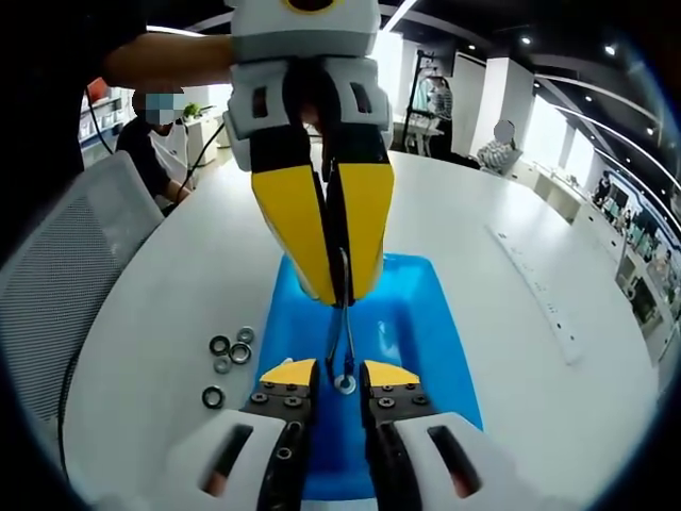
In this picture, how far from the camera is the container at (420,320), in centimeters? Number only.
17.3
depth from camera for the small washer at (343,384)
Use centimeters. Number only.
14.4
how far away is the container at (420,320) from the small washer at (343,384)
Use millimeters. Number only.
81
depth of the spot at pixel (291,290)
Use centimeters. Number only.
17.6
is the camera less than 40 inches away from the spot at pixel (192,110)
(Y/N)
N
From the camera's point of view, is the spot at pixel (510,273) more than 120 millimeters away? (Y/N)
Y
